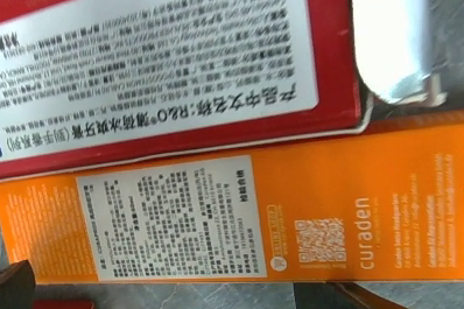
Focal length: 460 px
- Does a move to the right take the gripper away from the orange toothpaste carton seen at (423, 196)? Yes or no?
- No.
- Toward the red carton seen at (180, 43): must the orange toothpaste carton seen at (423, 196) shift left or right in the frame?
- Left.
